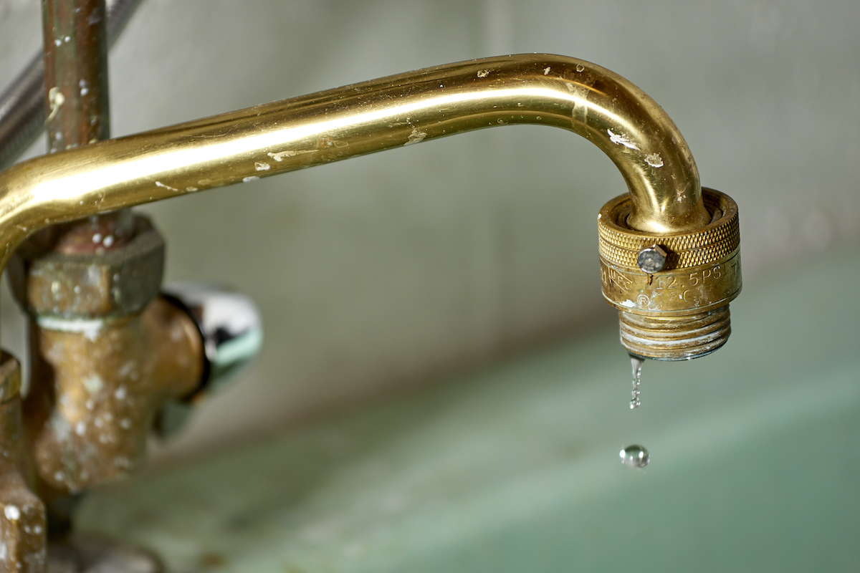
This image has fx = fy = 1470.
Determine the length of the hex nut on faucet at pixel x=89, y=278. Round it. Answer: Around 4cm.
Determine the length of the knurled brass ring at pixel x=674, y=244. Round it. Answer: Around 3cm.
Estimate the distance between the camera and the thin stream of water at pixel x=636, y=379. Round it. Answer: Around 38cm.
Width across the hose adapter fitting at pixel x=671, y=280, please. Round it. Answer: Around 3cm.
